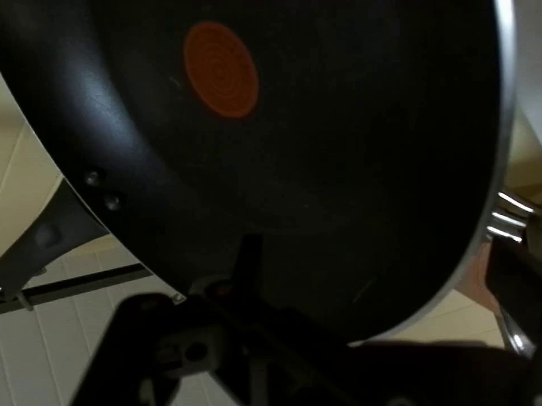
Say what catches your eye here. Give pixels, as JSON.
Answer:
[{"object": "black frying pan", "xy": [326, 168]}]

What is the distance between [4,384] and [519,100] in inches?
41.98

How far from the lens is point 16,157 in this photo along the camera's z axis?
63.7 centimetres

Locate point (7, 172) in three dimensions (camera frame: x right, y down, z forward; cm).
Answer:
(-40.4, -4.7, 66.2)

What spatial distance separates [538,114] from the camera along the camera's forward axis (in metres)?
0.39

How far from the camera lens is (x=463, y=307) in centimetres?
122.2

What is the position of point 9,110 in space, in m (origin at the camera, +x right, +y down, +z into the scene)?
(-0.326, -0.116, 0.540)

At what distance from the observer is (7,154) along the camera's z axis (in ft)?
2.04

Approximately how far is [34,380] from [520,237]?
99.8 cm

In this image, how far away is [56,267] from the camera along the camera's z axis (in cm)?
105.1

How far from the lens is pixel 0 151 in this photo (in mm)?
608

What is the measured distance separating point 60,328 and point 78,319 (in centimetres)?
4.4

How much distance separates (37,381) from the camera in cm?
93.6

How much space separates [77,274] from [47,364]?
216 mm

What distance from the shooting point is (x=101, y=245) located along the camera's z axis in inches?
42.87
